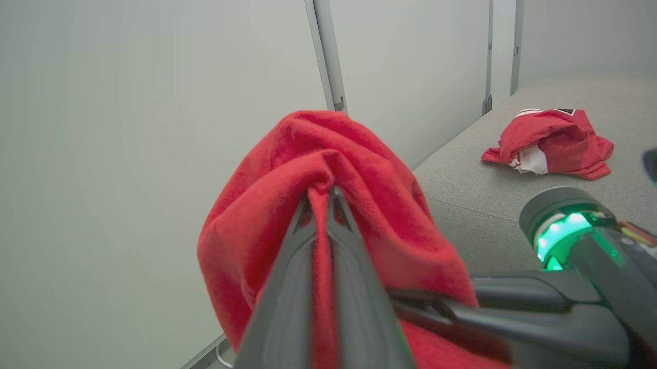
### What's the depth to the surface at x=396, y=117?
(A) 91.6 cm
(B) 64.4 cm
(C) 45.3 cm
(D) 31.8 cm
(A)

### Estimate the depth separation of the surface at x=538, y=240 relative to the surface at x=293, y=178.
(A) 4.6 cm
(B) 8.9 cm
(A)

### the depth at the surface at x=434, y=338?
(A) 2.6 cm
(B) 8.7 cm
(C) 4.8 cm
(B)

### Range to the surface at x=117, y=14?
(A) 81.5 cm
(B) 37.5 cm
(B)

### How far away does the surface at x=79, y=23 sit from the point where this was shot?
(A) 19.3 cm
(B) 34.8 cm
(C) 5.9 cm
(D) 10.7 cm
(B)

